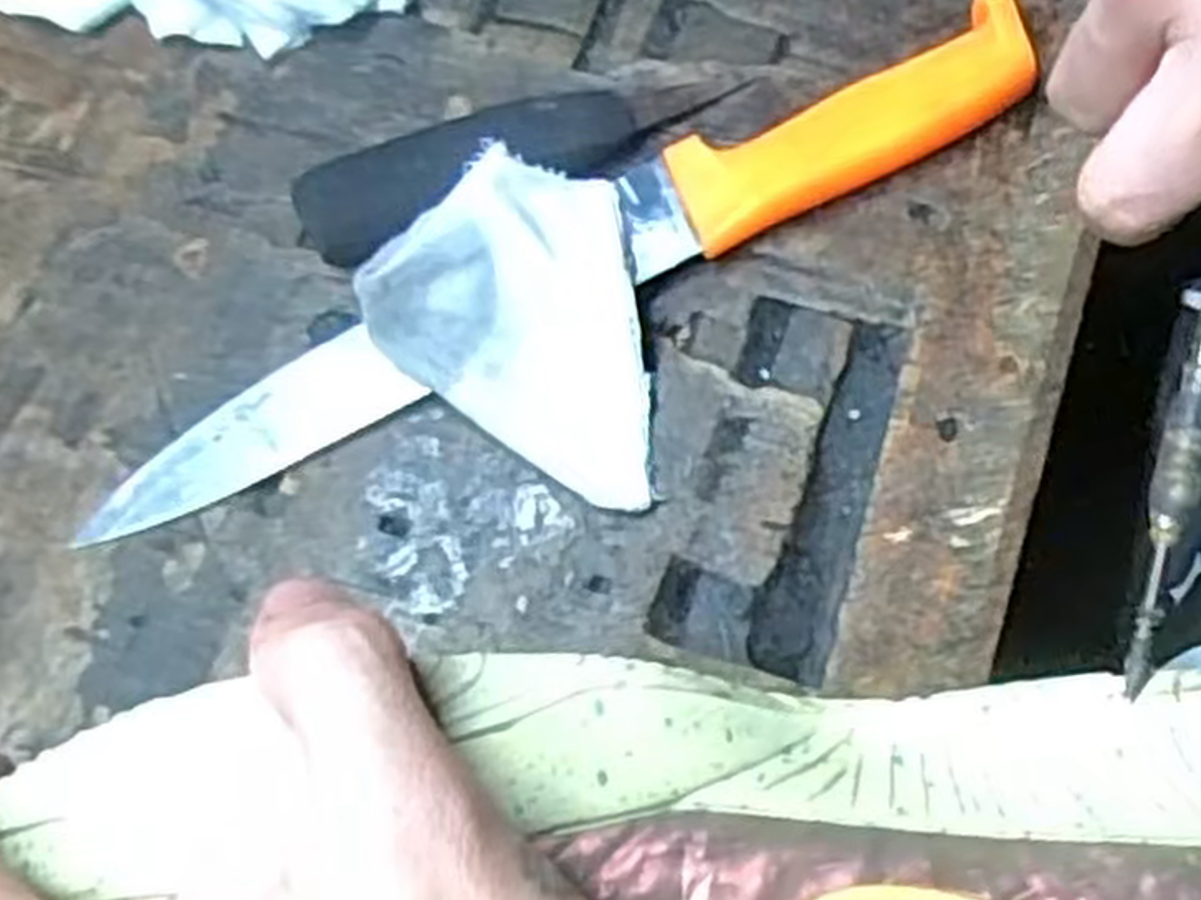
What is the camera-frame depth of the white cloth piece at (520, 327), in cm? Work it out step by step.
Opposite edges: (603, 179), (606, 510)
True span parallel to the image plane ≈ 8.9 cm
Span in pixels = √((606 − 603)² + (510 − 179)²) = 331 px
Focal length ≈ 1230 px
Distance = focal length × true span / span in pixels = 1230 × 8.9 / 331 = 33.1 cm
